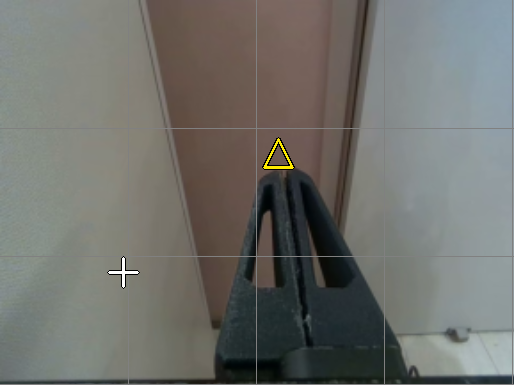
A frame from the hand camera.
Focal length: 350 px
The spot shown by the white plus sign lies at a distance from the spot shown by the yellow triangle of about 0.46 m.
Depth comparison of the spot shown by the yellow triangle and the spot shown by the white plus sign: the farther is the spot shown by the yellow triangle.
